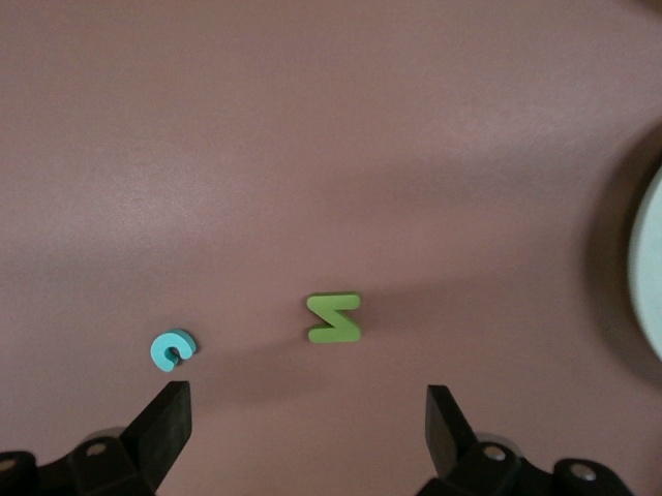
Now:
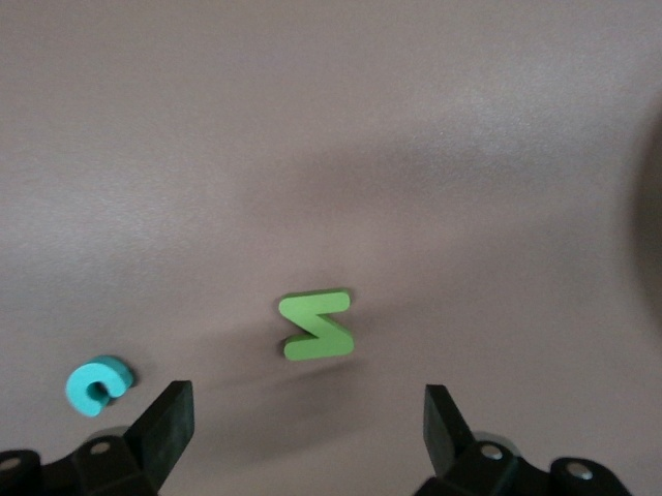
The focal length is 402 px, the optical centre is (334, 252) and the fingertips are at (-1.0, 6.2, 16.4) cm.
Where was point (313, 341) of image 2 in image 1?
[330, 329]
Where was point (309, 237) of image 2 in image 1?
[333, 251]
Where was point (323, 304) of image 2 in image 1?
[339, 302]
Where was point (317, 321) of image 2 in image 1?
[334, 315]
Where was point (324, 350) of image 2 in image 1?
[338, 337]
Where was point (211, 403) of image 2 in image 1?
[252, 370]
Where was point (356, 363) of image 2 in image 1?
[362, 348]
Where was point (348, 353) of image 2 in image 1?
[356, 340]
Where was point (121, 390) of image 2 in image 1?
[188, 354]
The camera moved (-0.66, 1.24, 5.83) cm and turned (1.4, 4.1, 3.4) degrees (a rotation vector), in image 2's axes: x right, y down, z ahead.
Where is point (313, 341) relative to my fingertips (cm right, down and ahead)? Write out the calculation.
In image 1: (330, 329)
Lens distortion: small
Corrected for the turn = (330, 329) rotated by (-1.4, -4.1, -3.4) degrees = (306, 340)
Disparity in x = 306 - 313 = -7 px, too small to triangulate
Depth ≈ 18.3 cm
Right of the camera = (x - centre x) · depth / focal length = (313 - 334) · 18.3 / 402 = -1.0 cm
Down from the camera = (y - centre y) · depth / focal length = (341 - 252) · 18.3 / 402 = 4.1 cm
From the fingertips = (right, down, depth) - fingertips = (-1.0, 4.1, 18.3) - (-1.0, 6.2, 16.4) = (0.0, -2.1, 1.9) cm
Would closing now pinch that exact spot? no
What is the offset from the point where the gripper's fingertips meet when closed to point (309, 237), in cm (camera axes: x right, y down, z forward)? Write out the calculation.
In image 1: (333, 251)
Lens distortion: small
Corrected for the turn = (333, 251) rotated by (-1.4, -4.1, -3.4) degrees = (304, 262)
Disparity in y = 262 - 237 = 25 px
Pixels from centre = 262 - 252 = 10 px
Depth = (focal length · move down - pixels from centre · move ahead) / disparity = (402 · 1.24 - 10 · 5.83) / 25 = (498.48 - 58.3) / 25 = 440.18 / 25 = 17.6 cm
Right of the camera = (x - centre x) · depth / focal length = (309 - 334) · 17.6 / 402 = -1.1 cm
Down from the camera = (y - centre y) · depth / focal length = (237 - 252) · 17.6 / 402 = -0.7 cm
From the fingertips = (right, down, depth) - fingertips = (-1.1, -0.7, 17.6) - (-1.0, 6.2, 16.4) = (-0.1, -6.9, 1.2) cm
Would closing now pinch that exact spot? no
